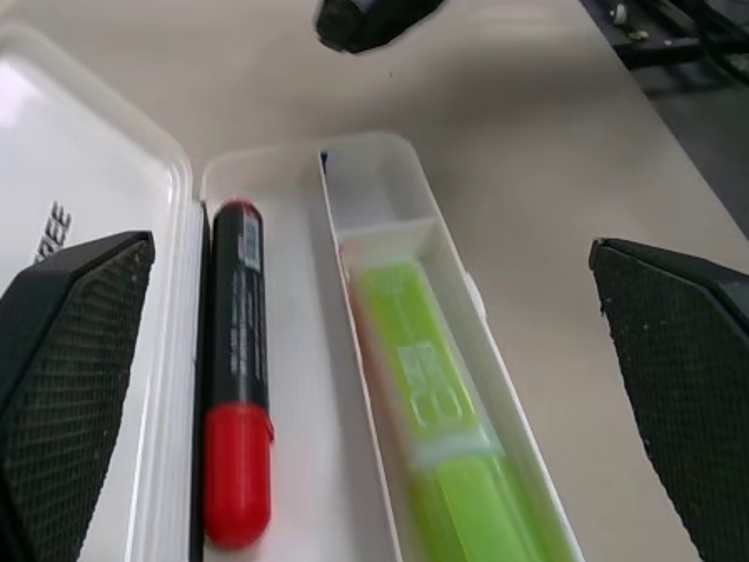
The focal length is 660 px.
Need depth of the red marker @ (239, 434) from the camera.
A) 17 centimeters
B) 26 centimeters
A
i need the depth for the lime-green marker @ (487, 551)
A) 28 centimeters
B) 7 centimeters
C) 14 centimeters
C
Determine the distance from the lime-green marker @ (487, 551) to the red marker @ (239, 434).
A) 30 centimeters
B) 64 centimeters
C) 7 centimeters
D) 14 centimeters
C
